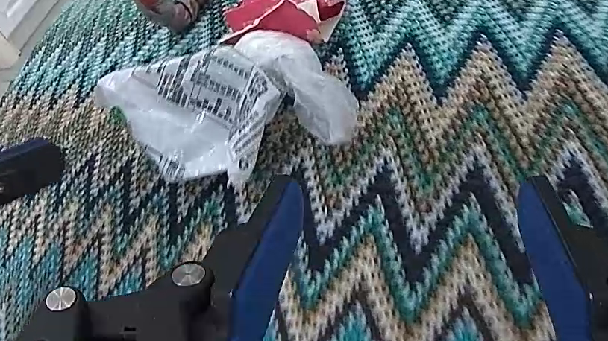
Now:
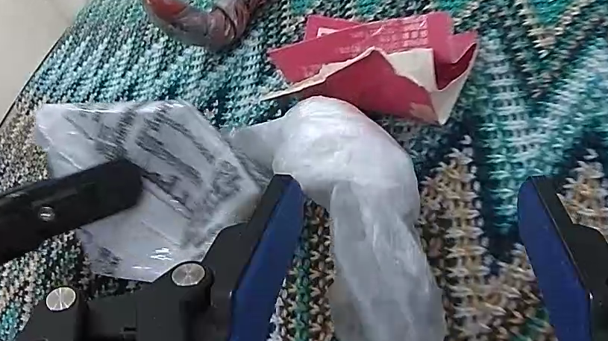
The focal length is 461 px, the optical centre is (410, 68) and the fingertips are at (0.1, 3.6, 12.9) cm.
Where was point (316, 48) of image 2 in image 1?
[254, 8]
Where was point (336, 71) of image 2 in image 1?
[265, 17]
